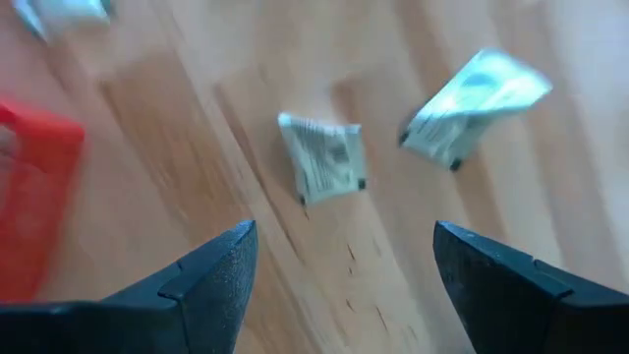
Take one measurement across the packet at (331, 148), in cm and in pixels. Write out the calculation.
Physical size ≈ 3.1 cm
Edges: (292, 159), (360, 141)
Size in the image = √((360 − 292)² + (159 − 141)²) = 70 px
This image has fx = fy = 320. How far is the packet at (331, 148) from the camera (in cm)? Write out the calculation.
Depth = focal length × physical size / size in the image = 320 × 3.1 / 70 = 14.2 cm
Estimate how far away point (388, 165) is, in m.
0.160
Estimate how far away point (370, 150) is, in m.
0.158
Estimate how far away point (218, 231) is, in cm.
15.7
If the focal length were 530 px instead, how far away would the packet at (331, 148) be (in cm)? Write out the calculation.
Depth = focal length × physical size / size in the image = 530 × 3.1 / 70 = 23.5 cm
